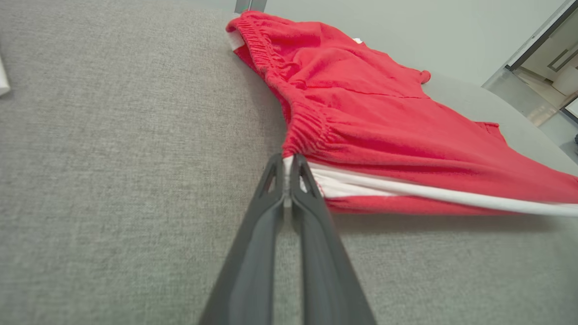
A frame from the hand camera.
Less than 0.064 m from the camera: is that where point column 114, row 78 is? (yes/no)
no

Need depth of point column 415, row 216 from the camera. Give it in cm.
I'd estimate 17.8 cm.

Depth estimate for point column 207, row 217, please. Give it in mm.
Roughly 123 mm.

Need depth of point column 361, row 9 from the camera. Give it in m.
It's roughly 0.636 m from the lens.

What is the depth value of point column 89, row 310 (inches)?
Somewhere near 3.4 in.

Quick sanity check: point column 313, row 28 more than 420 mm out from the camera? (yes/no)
no

